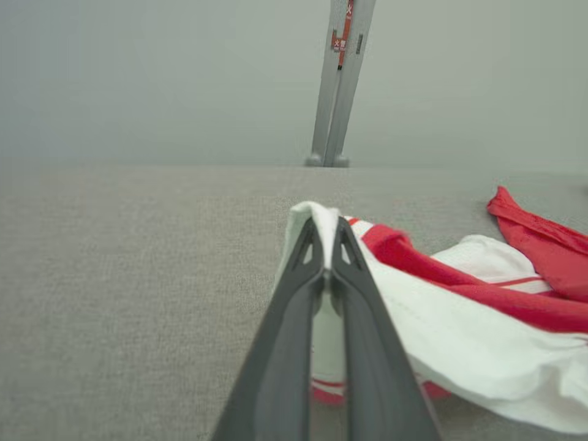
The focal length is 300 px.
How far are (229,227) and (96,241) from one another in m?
0.109

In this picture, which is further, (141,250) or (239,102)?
(239,102)

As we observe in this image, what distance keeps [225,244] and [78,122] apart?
1.716ft

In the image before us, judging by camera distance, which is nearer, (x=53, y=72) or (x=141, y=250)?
(x=141, y=250)

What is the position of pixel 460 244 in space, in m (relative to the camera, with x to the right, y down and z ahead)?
(0.150, 0.021, 0.260)

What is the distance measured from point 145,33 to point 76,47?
0.118 meters

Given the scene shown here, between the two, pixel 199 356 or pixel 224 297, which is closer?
pixel 199 356

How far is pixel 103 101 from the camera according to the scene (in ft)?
1.868

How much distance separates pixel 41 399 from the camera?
168mm

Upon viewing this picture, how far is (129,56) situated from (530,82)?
2.847 feet

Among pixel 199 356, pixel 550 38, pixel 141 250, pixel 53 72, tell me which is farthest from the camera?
pixel 550 38

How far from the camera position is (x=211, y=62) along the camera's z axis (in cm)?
55.1

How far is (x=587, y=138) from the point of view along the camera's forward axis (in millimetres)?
792

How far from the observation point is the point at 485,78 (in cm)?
63.6

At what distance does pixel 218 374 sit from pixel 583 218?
48.3 centimetres

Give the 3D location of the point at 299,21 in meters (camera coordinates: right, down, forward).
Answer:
(0.011, -0.361, 0.526)

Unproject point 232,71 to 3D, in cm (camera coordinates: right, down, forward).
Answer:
(-11.6, -28.3, 56.6)

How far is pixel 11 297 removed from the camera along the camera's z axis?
0.214m

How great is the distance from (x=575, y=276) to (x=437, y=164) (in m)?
0.581

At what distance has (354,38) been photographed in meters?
0.556

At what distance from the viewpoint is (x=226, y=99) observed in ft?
1.961

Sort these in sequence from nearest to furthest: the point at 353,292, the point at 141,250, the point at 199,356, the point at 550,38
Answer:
the point at 353,292 → the point at 199,356 → the point at 141,250 → the point at 550,38

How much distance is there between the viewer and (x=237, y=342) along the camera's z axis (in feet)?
0.657
